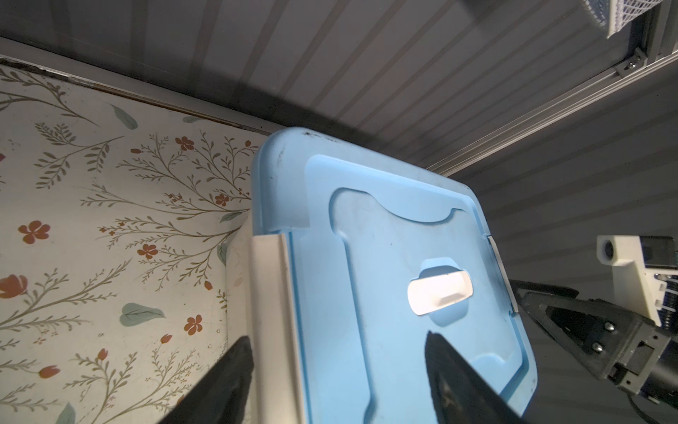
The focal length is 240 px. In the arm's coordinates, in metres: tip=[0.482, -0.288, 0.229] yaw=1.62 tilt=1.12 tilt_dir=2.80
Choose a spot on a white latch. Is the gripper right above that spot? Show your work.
White latch: at (273, 322)
Where the gripper would land: (299, 351)
Gap right in the picture: about -0.012 m
Gap up in the picture: about 0.012 m
Picture right, in the arm's axes = (cos(yaw), sin(yaw)) = (cos(1.62), sin(1.62)) = (-0.049, 0.999)
Picture up, in the arm's axes = (-sin(yaw), cos(yaw)) = (-0.999, -0.049)
Move = gap right * picture right + gap up * picture up = -0.012 * (-0.049, 0.999) + 0.012 * (-0.999, -0.049) = (-0.011, -0.013) m
Goal = tip + move = (0.482, -0.288) + (-0.011, -0.013) = (0.471, -0.301) m
Length of the move = sqrt((-0.011)^2 + (-0.013)^2) = 0.017 m
Lined up (within 0.02 m)? 0.017 < 0.02, so yes
